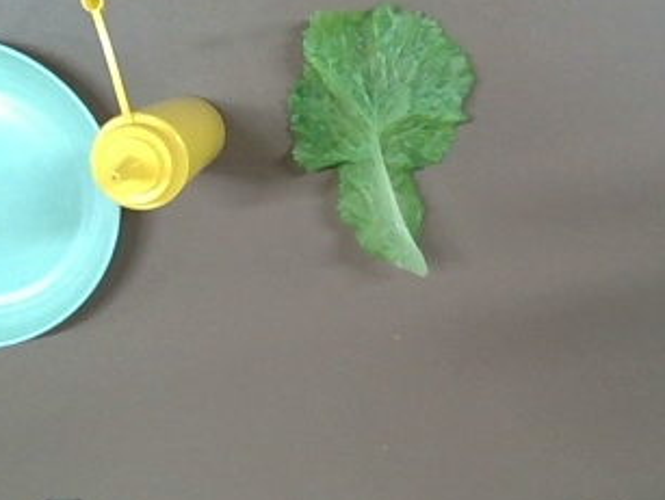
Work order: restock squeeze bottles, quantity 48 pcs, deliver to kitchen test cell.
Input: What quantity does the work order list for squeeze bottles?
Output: 48 pcs
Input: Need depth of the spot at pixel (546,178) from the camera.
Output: 55.3 centimeters
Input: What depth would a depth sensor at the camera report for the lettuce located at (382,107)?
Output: 52.4 centimeters
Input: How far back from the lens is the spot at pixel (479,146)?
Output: 54.9 centimeters
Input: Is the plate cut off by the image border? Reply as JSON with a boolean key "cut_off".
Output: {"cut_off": true}
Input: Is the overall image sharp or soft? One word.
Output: Soft
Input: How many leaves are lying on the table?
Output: one leaf
